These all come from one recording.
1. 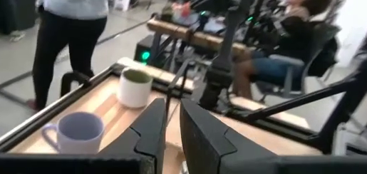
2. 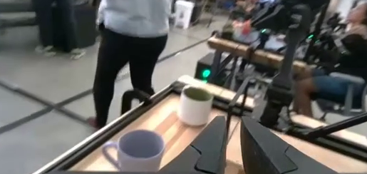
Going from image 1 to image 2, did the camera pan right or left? Left
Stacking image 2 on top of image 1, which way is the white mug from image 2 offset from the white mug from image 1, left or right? Right
